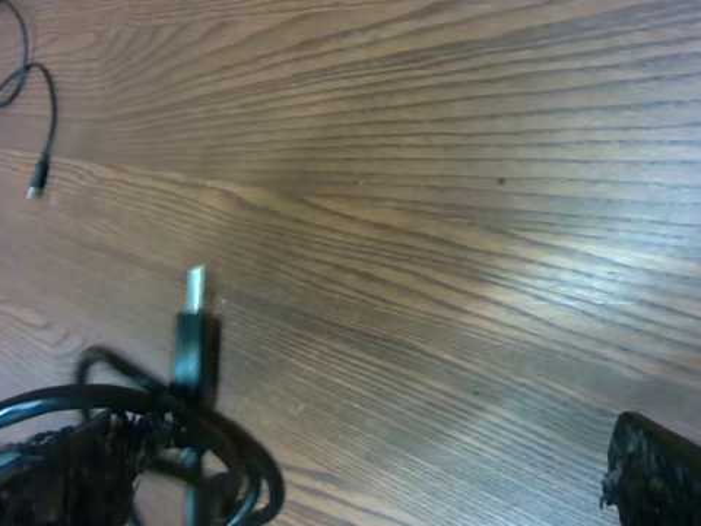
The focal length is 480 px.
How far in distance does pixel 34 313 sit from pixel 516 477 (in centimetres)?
49.4

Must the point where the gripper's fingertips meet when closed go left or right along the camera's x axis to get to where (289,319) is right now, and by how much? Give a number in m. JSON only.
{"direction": "left", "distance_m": 0.045}

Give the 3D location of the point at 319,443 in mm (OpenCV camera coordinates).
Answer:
(-19, 111, 294)

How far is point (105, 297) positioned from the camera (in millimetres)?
432

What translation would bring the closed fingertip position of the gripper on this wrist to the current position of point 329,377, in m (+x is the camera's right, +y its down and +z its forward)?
(-0.018, 0.036, 0.196)

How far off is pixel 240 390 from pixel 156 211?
16.5 cm

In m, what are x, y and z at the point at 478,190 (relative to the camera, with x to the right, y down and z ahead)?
(0.066, -0.037, 0.241)

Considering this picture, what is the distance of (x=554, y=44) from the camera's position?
0.729 feet

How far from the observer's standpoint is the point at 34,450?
7.3cm

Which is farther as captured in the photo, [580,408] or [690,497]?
[580,408]

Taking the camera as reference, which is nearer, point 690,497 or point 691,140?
point 690,497

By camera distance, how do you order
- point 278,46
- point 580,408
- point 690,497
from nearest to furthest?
point 690,497
point 580,408
point 278,46

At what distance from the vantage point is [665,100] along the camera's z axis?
195mm

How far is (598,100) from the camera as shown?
210 millimetres

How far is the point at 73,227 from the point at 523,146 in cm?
42.3

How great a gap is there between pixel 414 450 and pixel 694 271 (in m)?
0.163

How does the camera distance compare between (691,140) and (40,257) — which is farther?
(40,257)

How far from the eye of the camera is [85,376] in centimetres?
44.7

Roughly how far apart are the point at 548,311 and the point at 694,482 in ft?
0.517

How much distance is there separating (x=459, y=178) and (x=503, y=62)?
2.47 inches

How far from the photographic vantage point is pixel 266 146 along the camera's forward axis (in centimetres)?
32.8

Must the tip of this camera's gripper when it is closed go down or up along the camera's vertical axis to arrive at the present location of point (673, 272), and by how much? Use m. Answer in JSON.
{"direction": "up", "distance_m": 0.030}

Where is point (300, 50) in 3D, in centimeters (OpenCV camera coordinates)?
(-3.3, -14.1, 31.5)

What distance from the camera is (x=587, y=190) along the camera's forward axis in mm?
211

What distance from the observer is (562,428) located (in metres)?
0.214

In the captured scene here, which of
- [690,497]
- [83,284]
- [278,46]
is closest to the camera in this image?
[690,497]

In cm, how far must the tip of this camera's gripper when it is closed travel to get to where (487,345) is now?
15.5
